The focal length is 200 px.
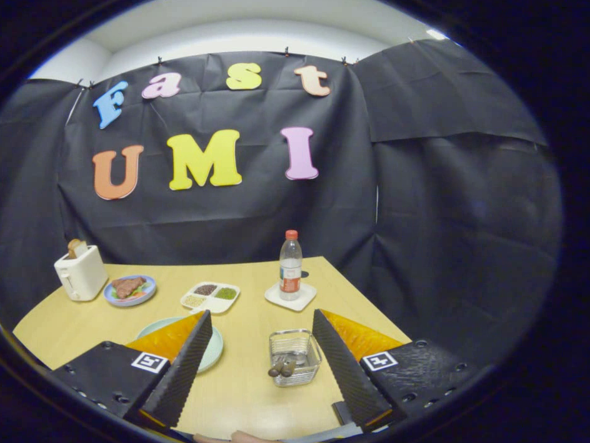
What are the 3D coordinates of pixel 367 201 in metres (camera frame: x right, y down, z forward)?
(0.395, -0.122, 1.035)

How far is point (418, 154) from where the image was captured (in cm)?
74.9

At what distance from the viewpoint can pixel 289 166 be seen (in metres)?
0.960

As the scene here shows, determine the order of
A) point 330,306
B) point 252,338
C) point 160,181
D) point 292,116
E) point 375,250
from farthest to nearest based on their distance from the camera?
1. point 375,250
2. point 292,116
3. point 160,181
4. point 330,306
5. point 252,338

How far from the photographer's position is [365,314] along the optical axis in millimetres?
455

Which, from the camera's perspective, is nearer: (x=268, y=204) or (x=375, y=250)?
(x=268, y=204)

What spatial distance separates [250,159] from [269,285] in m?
0.666

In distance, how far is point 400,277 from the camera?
904 mm

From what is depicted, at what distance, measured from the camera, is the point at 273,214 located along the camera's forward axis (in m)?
0.983

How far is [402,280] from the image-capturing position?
0.891 meters

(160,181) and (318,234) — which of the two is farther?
(318,234)

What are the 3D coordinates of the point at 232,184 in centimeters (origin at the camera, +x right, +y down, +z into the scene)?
(-29.5, -20.6, 91.4)

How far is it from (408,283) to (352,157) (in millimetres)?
785

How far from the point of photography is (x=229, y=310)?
482 millimetres

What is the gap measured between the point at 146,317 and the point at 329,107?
1313mm

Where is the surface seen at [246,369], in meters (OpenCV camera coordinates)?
(-0.078, 0.322, 0.271)

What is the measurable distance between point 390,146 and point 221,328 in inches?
43.58

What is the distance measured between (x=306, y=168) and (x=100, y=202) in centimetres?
111.6

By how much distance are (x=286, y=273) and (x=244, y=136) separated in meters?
0.773

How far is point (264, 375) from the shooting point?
0.259m

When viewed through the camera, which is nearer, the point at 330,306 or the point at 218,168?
the point at 330,306

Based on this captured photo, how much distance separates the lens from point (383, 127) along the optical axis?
2.871ft

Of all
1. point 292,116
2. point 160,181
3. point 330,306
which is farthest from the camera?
point 292,116
